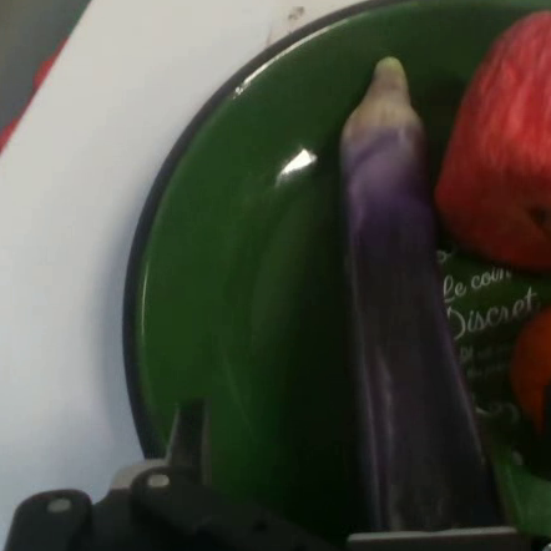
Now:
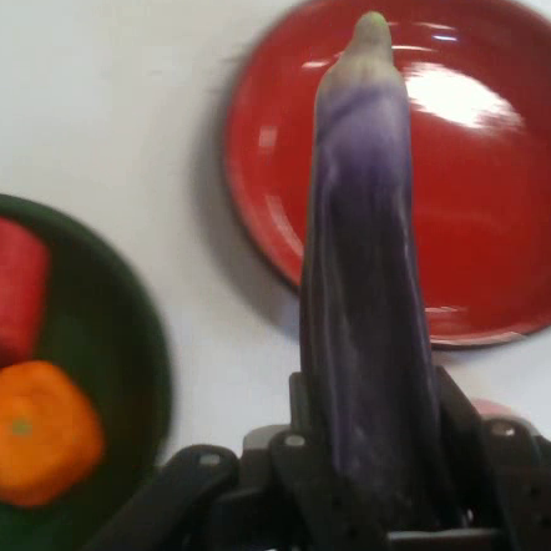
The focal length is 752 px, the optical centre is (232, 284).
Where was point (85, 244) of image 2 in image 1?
out of view
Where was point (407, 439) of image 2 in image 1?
moved
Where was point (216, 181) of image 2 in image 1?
out of view
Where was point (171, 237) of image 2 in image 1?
out of view
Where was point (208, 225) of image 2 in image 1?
out of view
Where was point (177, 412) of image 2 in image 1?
out of view
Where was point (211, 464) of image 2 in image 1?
on the gripper
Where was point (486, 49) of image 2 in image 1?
out of view
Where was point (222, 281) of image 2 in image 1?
out of view
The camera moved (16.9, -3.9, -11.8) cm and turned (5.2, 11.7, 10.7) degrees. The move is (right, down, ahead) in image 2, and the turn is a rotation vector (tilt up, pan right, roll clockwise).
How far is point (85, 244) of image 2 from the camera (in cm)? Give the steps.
In image 1: out of view, so can't triangulate
Estimated depth: about 38.7 cm
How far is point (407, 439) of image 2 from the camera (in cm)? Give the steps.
In image 1: it moved, so can't triangulate
Estimated depth: about 15.5 cm
